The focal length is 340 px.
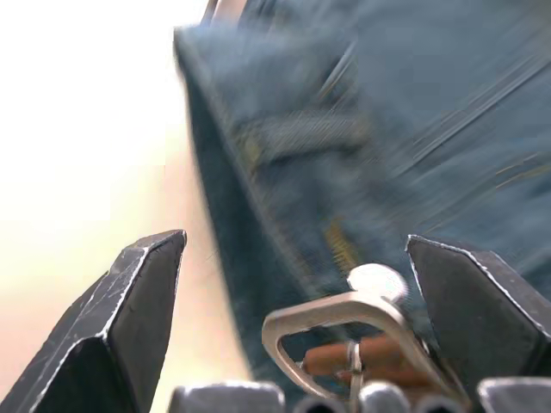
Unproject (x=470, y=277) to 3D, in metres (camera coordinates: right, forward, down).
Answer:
(0.042, 0.074, 0.015)

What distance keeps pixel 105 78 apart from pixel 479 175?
23.3 centimetres

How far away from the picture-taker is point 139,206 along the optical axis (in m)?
0.18

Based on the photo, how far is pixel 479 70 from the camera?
8.21 inches

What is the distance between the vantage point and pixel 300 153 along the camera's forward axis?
170mm

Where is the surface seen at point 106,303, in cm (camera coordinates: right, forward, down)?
(-3.2, 6.3, 1.8)

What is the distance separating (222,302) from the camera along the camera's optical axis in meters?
0.16

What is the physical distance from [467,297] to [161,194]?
151mm

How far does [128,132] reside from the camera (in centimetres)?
19.8

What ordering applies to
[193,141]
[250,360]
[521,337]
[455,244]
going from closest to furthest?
[521,337] → [455,244] → [250,360] → [193,141]

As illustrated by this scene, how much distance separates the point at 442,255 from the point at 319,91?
128 mm

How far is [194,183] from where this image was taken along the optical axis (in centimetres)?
18.3

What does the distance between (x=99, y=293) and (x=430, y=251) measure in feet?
0.27

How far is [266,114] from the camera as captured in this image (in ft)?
0.55

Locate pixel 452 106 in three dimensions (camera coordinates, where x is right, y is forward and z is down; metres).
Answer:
(0.103, 0.198, -0.060)

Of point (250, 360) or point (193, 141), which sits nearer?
point (250, 360)

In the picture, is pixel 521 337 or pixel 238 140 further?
pixel 238 140

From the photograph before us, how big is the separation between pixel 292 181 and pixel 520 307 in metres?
0.12

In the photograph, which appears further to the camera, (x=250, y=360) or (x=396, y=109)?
(x=396, y=109)

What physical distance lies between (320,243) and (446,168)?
0.08 meters

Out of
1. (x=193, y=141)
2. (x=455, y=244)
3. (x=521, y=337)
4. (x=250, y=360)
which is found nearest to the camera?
(x=521, y=337)

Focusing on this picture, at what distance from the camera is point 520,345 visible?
2.38 inches

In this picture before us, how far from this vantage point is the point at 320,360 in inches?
4.39
